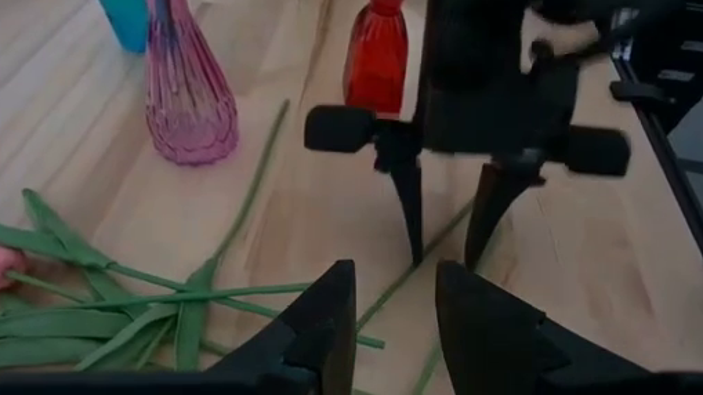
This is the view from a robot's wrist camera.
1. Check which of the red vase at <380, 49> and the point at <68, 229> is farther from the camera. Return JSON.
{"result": "red vase at <380, 49>"}
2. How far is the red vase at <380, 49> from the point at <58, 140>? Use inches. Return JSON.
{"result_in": 11}
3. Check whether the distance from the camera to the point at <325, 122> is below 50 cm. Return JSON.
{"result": true}
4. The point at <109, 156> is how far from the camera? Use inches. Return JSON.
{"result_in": 14}
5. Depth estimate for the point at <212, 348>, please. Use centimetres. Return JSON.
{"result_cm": 26}
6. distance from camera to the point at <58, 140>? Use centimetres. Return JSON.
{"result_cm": 36}
